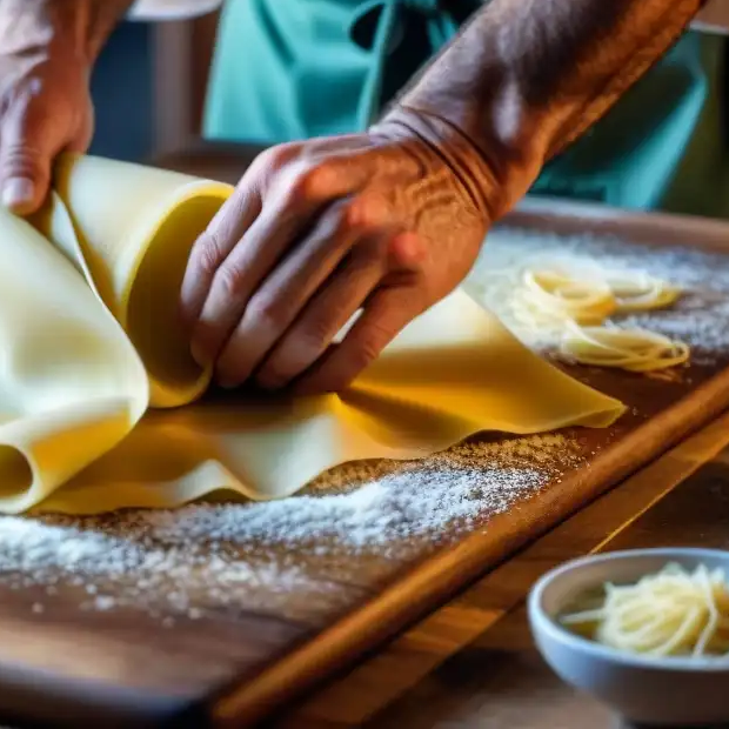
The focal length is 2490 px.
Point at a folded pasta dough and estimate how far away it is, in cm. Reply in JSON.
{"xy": [82, 361], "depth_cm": 113.3}
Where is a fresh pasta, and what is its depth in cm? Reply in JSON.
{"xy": [593, 311], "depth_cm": 129.4}
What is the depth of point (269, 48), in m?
1.659
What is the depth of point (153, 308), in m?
1.187
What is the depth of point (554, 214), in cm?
151.4
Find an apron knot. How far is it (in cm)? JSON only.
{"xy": [390, 31], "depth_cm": 152.8}
